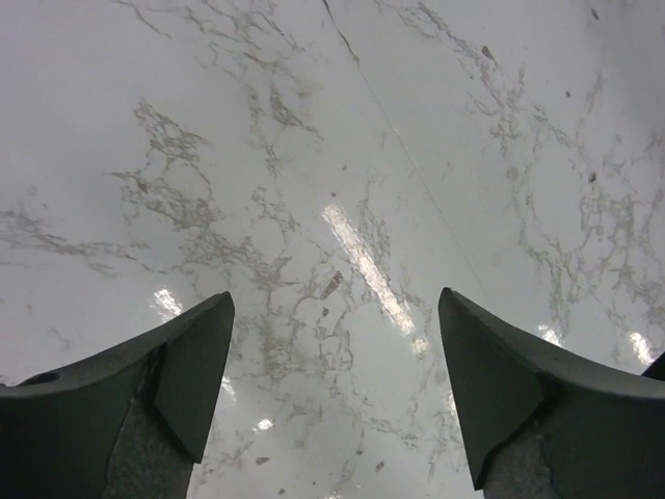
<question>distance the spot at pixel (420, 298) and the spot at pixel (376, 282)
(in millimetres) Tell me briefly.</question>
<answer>Straight line: 44 mm.</answer>
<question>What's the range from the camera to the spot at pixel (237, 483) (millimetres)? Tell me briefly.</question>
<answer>315 mm or so.</answer>
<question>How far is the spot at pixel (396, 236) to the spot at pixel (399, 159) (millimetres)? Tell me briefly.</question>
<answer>About 63 mm.</answer>
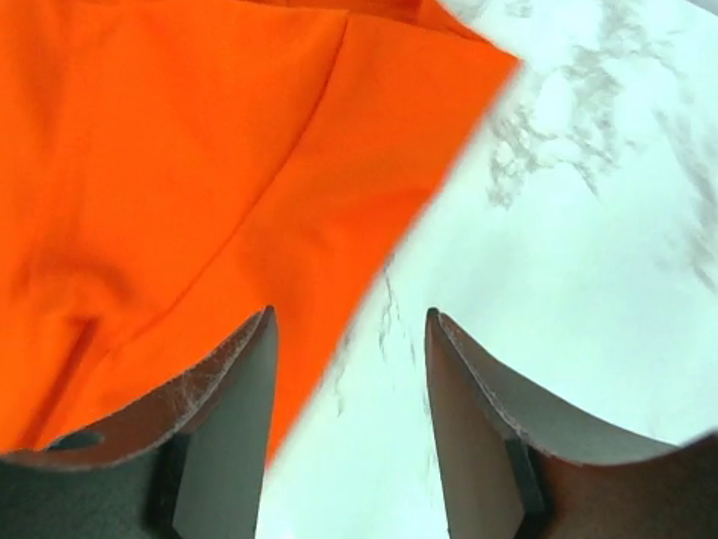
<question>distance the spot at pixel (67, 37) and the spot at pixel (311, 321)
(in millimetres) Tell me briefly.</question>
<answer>Straight line: 175 mm.</answer>
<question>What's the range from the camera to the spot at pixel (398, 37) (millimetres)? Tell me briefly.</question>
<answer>267 mm or so.</answer>
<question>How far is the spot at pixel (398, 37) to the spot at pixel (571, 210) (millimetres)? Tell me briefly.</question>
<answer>About 116 mm.</answer>
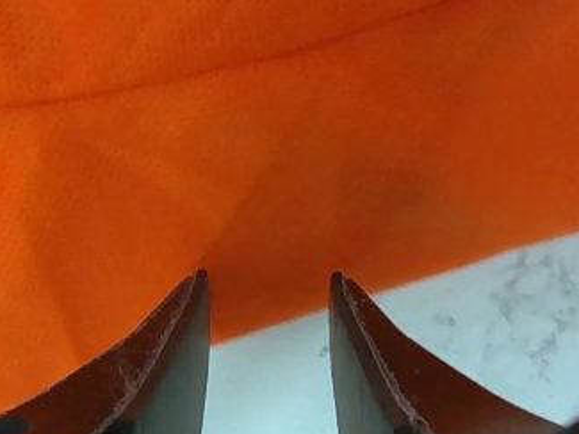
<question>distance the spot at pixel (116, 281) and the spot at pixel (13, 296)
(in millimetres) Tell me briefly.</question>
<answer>Straight line: 24 mm.</answer>
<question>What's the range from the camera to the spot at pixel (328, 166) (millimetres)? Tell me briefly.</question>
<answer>164 mm or so.</answer>
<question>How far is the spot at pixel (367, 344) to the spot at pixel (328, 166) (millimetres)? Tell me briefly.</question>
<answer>About 67 mm.</answer>
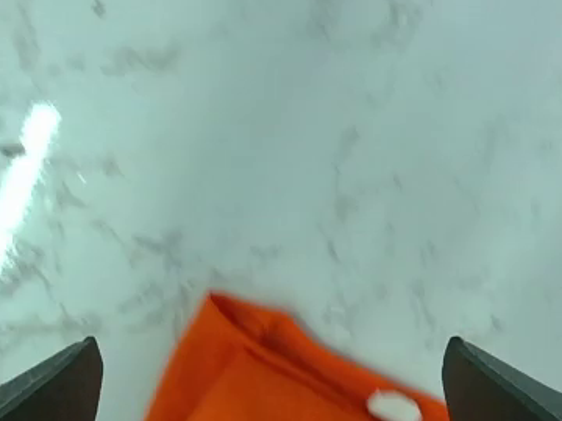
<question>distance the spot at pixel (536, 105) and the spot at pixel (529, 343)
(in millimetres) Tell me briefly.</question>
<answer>Straight line: 123 mm.</answer>
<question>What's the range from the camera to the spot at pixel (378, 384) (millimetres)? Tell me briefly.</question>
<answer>313 mm or so.</answer>
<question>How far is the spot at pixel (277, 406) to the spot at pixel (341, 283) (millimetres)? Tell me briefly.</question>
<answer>About 71 mm.</answer>
